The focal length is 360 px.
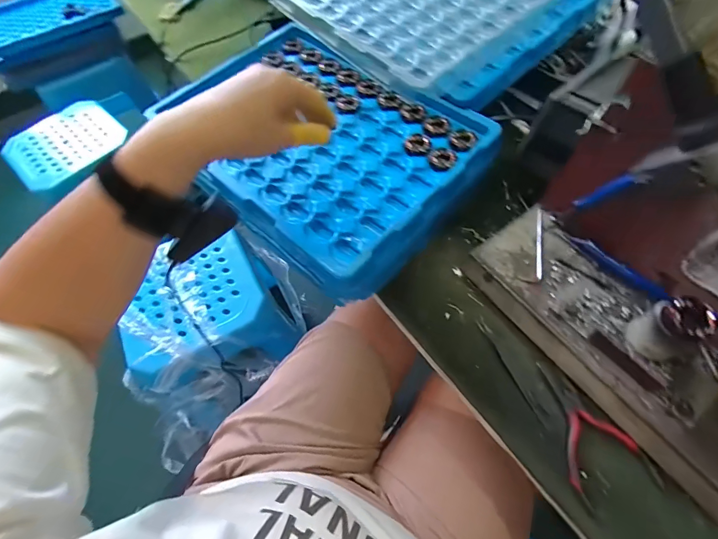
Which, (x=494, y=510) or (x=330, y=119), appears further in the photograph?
(x=494, y=510)

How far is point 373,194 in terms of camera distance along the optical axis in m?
0.402

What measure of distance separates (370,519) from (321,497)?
0.285 ft

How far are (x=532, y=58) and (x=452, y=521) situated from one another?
1.848 ft

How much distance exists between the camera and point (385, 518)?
35.8 cm

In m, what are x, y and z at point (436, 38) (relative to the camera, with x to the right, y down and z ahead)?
(0.101, -0.302, 0.472)

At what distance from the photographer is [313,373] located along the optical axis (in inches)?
19.01

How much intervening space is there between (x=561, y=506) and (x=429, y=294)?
22.0 cm

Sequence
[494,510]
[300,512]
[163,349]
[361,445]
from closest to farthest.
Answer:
[300,512] → [494,510] → [361,445] → [163,349]

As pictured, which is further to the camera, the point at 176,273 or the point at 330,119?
the point at 176,273

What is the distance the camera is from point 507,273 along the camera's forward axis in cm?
35.6

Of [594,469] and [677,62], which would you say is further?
[594,469]

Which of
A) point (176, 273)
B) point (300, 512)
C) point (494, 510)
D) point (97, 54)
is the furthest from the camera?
point (97, 54)

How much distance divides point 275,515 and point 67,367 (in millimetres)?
168

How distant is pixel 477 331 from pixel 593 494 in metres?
0.164

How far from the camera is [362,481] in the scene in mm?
442

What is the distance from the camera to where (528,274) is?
0.354 m

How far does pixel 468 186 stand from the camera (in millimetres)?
421

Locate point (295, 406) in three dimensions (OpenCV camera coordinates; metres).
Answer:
(-0.081, 0.176, 0.463)

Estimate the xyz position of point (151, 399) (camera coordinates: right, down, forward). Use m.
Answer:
(-0.421, 0.263, 0.730)

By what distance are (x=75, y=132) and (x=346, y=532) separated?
1308mm

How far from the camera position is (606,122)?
30.8 cm

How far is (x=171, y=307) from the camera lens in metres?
0.744
